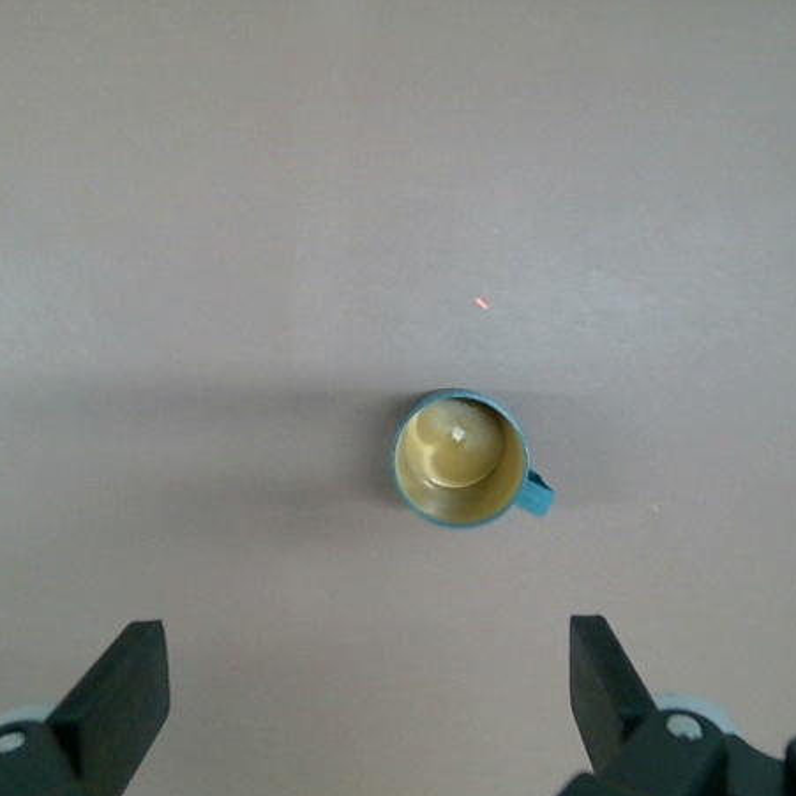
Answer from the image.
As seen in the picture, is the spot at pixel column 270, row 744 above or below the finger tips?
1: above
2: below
2
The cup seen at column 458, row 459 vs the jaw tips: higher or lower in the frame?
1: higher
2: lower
1
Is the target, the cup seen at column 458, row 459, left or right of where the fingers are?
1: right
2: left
1
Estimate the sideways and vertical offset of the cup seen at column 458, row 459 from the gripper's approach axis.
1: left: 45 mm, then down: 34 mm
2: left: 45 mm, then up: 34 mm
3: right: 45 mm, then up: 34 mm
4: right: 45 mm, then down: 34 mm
4
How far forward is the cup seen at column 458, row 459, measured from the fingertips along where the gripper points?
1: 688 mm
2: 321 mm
2
